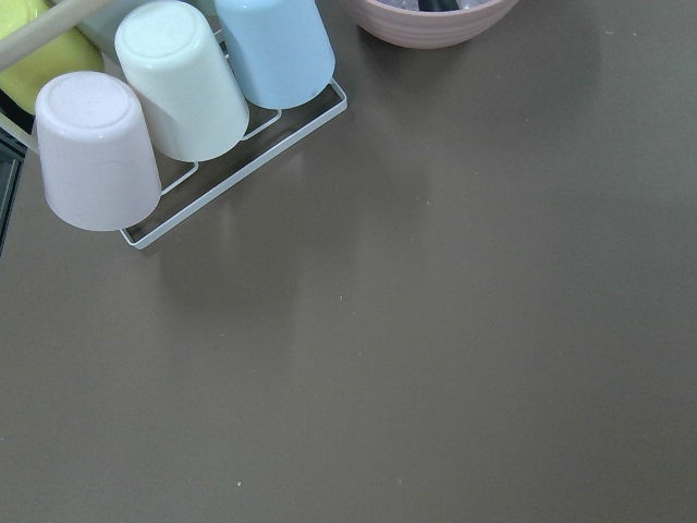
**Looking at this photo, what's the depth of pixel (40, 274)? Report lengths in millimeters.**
434 mm

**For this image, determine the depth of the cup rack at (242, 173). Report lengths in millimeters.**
441 mm

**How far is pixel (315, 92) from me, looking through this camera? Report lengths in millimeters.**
365 mm

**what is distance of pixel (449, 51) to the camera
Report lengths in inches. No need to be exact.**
18 in

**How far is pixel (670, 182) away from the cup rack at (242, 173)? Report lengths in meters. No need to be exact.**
0.37 m

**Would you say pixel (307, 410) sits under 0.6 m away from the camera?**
Yes

